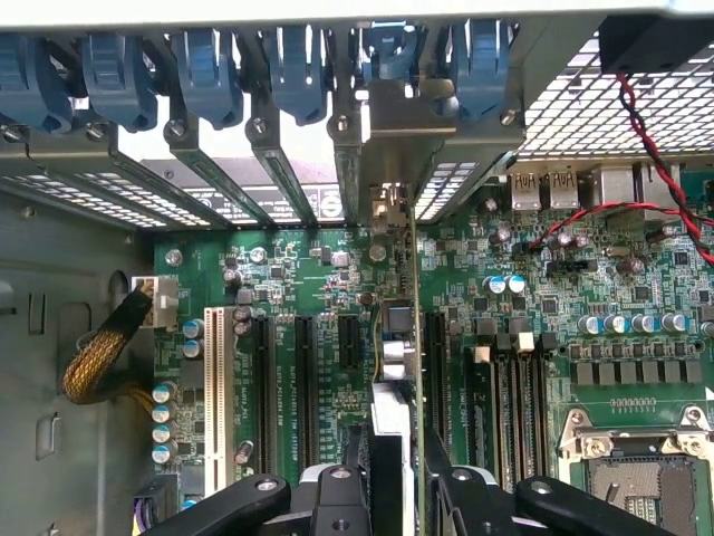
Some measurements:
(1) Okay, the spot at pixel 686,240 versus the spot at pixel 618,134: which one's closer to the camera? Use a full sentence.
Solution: Between the spot at pixel 686,240 and the spot at pixel 618,134, the one closer to the camera is the spot at pixel 618,134.
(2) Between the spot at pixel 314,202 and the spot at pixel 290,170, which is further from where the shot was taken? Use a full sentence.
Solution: Depth comparison of the spot at pixel 290,170 and the spot at pixel 314,202: the farther is the spot at pixel 314,202.
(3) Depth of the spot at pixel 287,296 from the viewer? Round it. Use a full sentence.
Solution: The camera sees the spot at pixel 287,296 at a depth of 0.21 m.
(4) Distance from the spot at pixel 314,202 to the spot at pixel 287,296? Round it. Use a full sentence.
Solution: The spot at pixel 287,296 and the spot at pixel 314,202 are 0.05 m apart.
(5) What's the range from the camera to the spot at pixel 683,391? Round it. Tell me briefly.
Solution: The spot at pixel 683,391 sits 0.21 m from the camera.
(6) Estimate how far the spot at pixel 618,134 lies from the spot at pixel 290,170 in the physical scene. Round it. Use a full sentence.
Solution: The distance of the spot at pixel 290,170 from the spot at pixel 618,134 is about 0.12 m.
